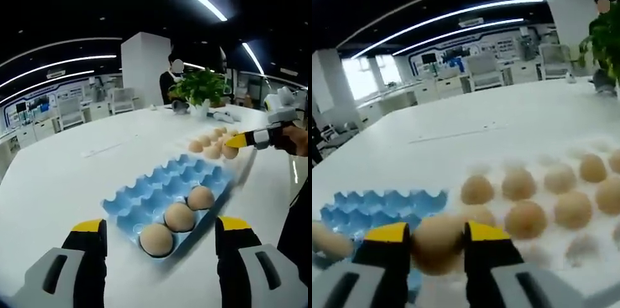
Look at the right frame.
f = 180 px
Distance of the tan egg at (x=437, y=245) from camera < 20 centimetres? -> yes
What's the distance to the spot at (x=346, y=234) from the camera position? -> 17.5 centimetres
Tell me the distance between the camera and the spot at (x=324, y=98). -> 306.7 centimetres
